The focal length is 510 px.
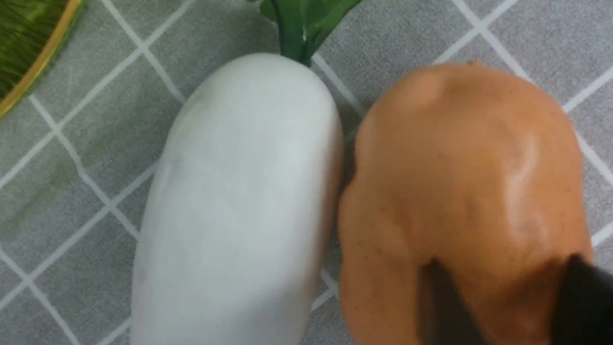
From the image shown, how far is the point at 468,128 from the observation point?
0.406 ft

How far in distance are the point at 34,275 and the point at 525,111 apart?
7.60 inches

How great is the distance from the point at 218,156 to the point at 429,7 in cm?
9.1

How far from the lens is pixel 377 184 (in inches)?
5.43

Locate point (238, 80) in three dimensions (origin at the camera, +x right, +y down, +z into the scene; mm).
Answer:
(-20, -27, 153)

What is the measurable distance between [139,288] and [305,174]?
0.225ft

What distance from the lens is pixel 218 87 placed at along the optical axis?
0.509 feet

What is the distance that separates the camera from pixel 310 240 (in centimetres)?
15.7

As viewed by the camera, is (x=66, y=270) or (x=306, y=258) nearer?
(x=306, y=258)

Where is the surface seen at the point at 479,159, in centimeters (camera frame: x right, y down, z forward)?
(4.1, -0.3, 12.0)

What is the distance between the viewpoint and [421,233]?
0.420 ft

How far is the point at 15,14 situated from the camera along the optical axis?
205 millimetres

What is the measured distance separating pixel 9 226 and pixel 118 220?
0.05 metres

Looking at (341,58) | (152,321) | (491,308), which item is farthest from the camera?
(341,58)

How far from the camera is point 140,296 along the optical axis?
167 mm

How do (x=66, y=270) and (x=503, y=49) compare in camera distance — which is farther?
(x=66, y=270)

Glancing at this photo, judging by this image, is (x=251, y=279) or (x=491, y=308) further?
(x=251, y=279)

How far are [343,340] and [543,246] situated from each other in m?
0.09

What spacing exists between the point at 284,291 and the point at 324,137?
0.05 m

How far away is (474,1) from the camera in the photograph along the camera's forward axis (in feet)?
0.58

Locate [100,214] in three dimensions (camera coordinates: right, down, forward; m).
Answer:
(-0.082, 0.017, 0.203)

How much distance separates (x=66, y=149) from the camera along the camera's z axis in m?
0.21

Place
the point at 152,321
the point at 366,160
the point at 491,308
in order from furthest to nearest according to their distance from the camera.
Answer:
1. the point at 152,321
2. the point at 366,160
3. the point at 491,308
